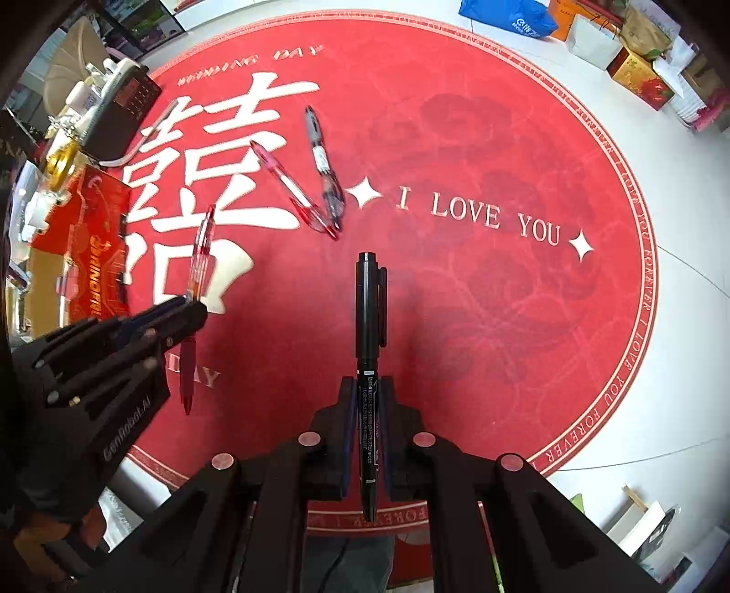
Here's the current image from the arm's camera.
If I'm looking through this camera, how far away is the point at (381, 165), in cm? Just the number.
21

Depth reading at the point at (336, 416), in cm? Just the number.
10

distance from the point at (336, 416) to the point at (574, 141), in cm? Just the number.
32

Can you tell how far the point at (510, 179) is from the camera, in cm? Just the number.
20

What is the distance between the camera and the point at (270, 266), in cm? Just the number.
21

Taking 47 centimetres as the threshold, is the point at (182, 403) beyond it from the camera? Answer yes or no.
No.

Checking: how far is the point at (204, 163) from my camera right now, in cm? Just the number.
23

